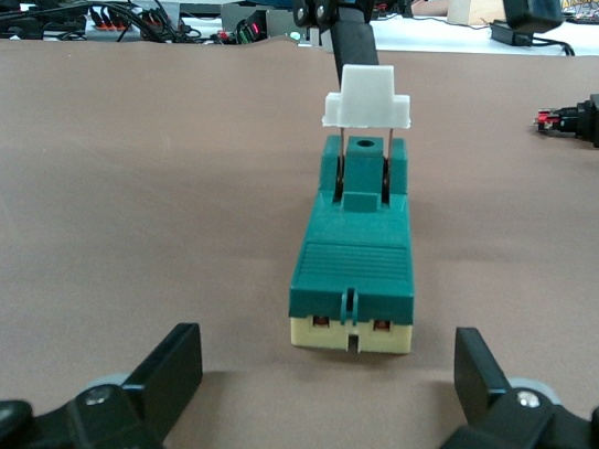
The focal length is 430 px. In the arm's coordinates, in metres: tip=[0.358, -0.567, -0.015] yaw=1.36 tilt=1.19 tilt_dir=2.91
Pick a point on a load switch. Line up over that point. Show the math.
Load switch: pixel (354, 250)
Where the gripper would land: (329, 350)
Error right in the picture ≈ 0.009 m
Error up in the picture ≈ 0.019 m
Picture right, in the arm's axes = (cos(yaw), sin(yaw)) = (cos(1.36), sin(1.36)) = (0.209, 0.978)
Picture up, in the arm's axes = (-sin(yaw), cos(yaw)) = (-0.978, 0.209)
Move = error right * picture right + error up * picture up = 0.009 * (0.209, 0.978) + 0.019 * (-0.978, 0.209) = (-0.017, 0.013) m
Goal = tip + move = (0.358, -0.567) + (-0.017, 0.013) = (0.341, -0.554) m
Distance to move = sqrt((-0.017)^2 + 0.013^2) = 0.021 m
Lined up before moving (within 0.02 m)? 0.021 >= 0.02, so no
